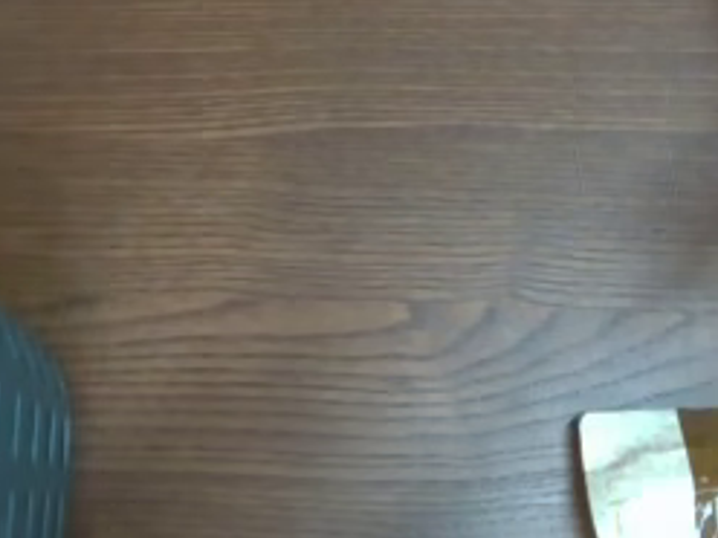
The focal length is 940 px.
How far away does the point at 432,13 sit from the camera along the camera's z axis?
480 millimetres

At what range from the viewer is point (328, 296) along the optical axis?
17.47 inches

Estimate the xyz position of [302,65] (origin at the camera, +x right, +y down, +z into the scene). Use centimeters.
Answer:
(-2.7, -10.0, 47.5)

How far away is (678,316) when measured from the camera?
43.3 centimetres

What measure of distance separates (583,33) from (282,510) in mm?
274

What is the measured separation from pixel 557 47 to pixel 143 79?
0.671 ft

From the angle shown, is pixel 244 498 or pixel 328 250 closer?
pixel 244 498

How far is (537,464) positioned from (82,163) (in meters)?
0.260

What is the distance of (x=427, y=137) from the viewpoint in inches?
18.20

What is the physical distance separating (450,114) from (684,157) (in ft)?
0.377

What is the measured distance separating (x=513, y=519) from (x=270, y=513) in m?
0.109

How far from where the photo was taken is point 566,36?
1.552 feet

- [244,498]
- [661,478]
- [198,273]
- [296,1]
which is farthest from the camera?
[296,1]

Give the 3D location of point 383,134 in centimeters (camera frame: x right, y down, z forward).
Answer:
(1.2, -6.4, 46.4)

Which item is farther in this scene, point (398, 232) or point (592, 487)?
point (398, 232)

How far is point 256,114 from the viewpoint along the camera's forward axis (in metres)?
0.470

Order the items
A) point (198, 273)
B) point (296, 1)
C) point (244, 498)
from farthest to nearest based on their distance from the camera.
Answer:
point (296, 1)
point (198, 273)
point (244, 498)

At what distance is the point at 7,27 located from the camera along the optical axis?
48.8 centimetres

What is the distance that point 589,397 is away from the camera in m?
0.425

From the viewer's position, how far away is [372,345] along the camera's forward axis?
437 millimetres

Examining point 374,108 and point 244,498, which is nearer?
point 244,498

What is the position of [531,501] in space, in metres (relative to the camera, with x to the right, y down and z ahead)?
(0.078, 0.105, 0.414)

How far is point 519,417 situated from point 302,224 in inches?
5.40
